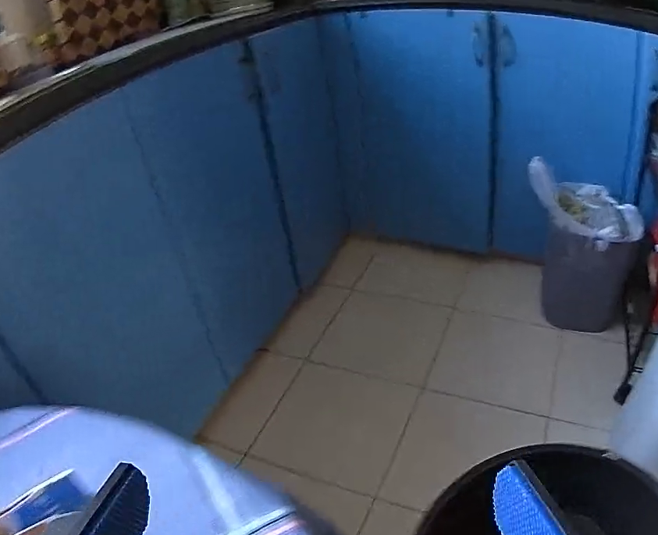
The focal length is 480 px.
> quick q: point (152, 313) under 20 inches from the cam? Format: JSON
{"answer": false}
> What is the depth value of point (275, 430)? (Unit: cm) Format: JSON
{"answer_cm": 99.9}
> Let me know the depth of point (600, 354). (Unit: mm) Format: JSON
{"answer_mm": 1056}
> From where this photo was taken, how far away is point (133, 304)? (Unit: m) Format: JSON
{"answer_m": 0.773}
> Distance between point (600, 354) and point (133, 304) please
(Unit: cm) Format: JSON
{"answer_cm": 106.0}
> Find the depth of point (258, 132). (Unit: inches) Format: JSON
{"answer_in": 41.2}
